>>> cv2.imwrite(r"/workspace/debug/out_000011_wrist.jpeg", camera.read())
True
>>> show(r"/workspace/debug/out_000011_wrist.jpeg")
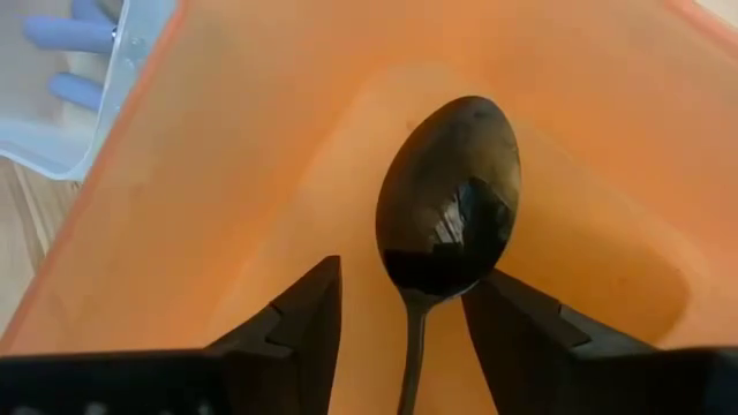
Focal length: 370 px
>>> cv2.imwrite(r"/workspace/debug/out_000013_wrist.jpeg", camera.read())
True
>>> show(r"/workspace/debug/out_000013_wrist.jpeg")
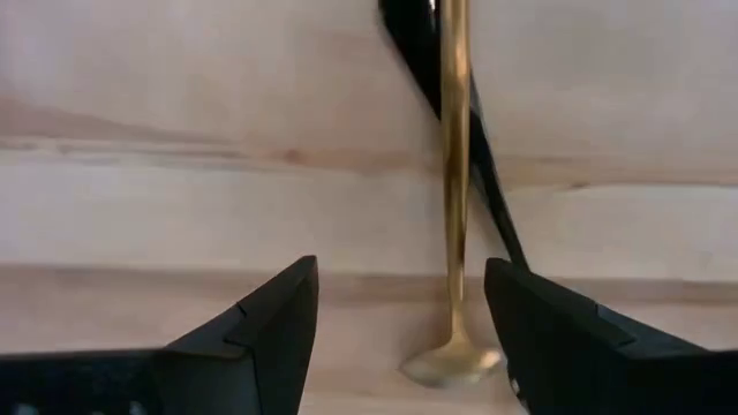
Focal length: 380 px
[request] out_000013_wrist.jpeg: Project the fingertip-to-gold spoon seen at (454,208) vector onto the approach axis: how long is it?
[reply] about 1.2 centimeters
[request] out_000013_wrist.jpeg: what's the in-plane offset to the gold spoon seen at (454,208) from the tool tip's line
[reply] 1.4 centimeters to the right, 1.5 centimeters up
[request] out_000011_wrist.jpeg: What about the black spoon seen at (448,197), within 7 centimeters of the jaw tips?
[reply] yep
